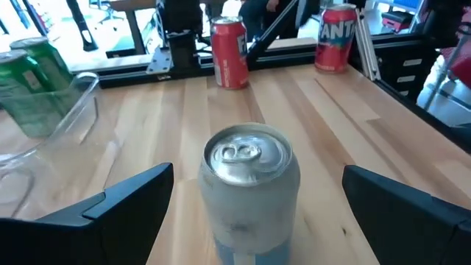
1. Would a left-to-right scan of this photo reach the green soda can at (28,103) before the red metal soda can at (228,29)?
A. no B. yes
B
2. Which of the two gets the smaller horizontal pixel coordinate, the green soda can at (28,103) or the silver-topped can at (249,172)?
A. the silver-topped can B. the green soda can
B
